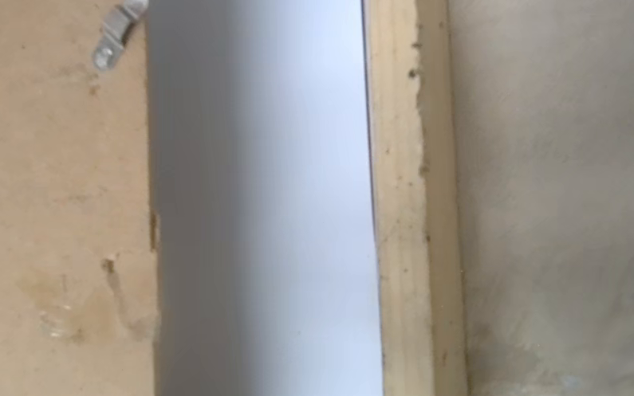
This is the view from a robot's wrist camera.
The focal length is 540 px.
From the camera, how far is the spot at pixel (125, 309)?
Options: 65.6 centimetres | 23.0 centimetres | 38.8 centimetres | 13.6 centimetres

13.6 centimetres

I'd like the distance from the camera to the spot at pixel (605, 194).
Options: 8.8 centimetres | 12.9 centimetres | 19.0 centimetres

12.9 centimetres

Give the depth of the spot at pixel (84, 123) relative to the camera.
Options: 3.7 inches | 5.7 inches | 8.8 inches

5.7 inches

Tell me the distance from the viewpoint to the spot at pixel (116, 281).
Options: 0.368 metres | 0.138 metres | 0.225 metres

0.138 metres

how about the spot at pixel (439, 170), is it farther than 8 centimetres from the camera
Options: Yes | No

Yes

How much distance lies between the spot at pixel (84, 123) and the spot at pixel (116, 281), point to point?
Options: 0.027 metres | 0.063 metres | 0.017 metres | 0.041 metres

0.041 metres

